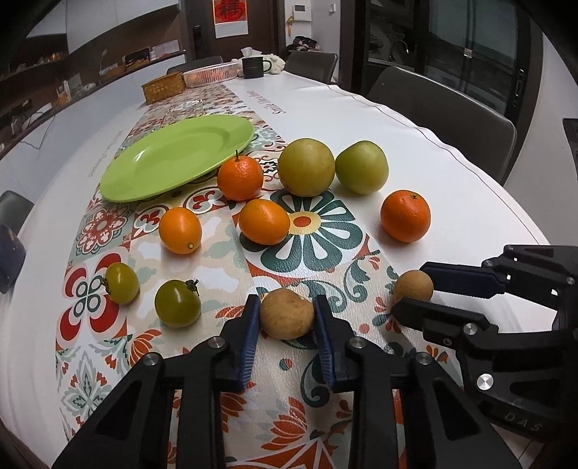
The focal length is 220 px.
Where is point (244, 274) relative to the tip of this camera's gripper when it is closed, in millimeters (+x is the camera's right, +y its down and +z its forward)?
(-28, -15, 15)

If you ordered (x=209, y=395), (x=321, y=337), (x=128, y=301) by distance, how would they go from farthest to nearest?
(x=128, y=301)
(x=321, y=337)
(x=209, y=395)

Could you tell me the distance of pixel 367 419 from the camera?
43 millimetres

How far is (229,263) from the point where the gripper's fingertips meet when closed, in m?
0.050

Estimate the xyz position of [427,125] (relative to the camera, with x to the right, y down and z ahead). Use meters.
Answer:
(0.290, -0.247, 0.340)

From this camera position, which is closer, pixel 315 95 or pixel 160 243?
pixel 160 243

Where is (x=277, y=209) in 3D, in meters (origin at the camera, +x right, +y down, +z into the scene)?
(-0.006, -0.024, 0.149)

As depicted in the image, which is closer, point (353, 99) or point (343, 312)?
point (343, 312)

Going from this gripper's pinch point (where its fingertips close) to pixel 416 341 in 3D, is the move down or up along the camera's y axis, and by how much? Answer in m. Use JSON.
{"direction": "down", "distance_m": 0.024}

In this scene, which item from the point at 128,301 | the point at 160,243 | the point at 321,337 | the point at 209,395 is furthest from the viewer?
the point at 160,243

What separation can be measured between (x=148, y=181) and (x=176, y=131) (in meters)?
0.134

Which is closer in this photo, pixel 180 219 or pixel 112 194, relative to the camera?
pixel 180 219

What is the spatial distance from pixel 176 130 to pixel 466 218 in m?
0.421

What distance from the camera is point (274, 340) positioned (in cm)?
11.8

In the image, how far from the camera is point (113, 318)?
0.122m

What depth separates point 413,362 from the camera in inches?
2.55

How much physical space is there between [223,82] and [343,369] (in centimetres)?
96.9

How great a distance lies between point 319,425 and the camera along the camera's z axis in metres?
0.086

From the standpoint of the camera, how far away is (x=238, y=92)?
0.512 m

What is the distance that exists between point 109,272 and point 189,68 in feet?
4.680

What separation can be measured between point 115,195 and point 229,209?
140mm

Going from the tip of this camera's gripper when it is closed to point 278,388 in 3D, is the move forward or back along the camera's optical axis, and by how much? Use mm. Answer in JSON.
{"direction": "back", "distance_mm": 30}

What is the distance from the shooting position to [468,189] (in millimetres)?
214

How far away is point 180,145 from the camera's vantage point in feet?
0.902

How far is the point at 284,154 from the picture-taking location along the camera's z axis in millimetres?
169

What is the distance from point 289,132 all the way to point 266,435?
1.091 ft

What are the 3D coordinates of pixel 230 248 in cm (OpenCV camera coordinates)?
(-4.1, 0.2, 16.0)
